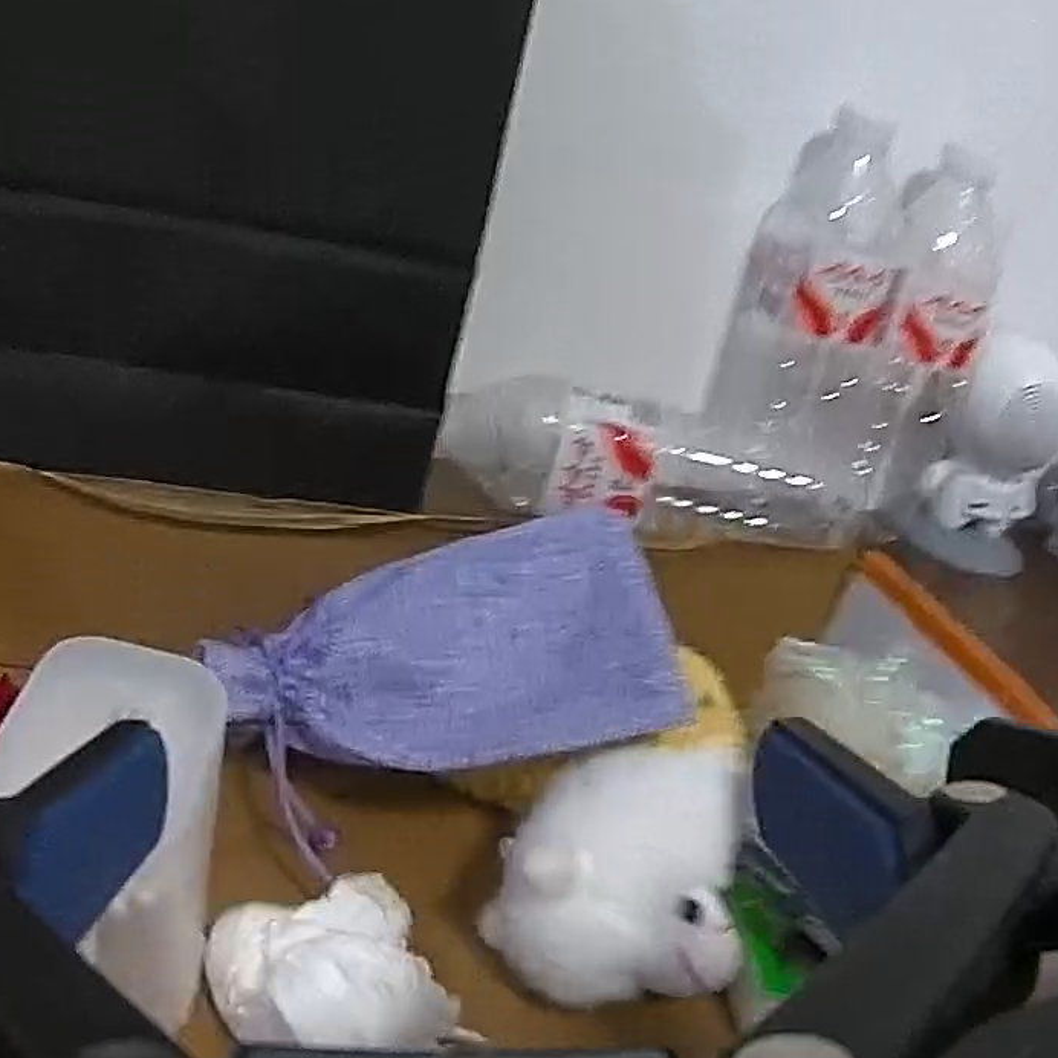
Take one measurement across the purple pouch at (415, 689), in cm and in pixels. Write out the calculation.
Physical size: about 12.0 cm
Edges: (266, 747), (657, 596)
Size in pixels = sqrt((657 - 266)^2 + (747 - 596)^2) = 419 px
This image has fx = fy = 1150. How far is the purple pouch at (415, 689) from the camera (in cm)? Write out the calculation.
Depth = focal length * physical size / size in pixels = 1150 * 12.0 / 419 = 32.9 cm
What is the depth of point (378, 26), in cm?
41.4
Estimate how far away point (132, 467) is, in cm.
45.8
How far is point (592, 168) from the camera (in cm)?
57.2
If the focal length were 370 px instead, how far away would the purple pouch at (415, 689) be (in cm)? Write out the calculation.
Depth = focal length * physical size / size in pixels = 370 * 12.0 / 419 = 10.6 cm
